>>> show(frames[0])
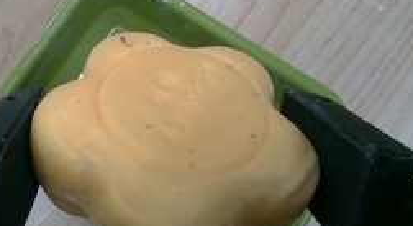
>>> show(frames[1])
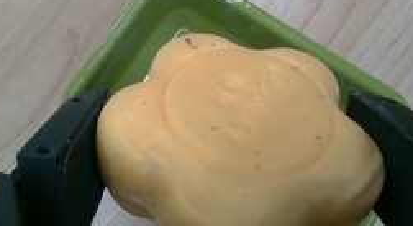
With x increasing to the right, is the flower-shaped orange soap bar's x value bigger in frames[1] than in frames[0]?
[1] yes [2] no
1
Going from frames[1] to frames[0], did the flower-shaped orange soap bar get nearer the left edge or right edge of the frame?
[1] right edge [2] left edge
2
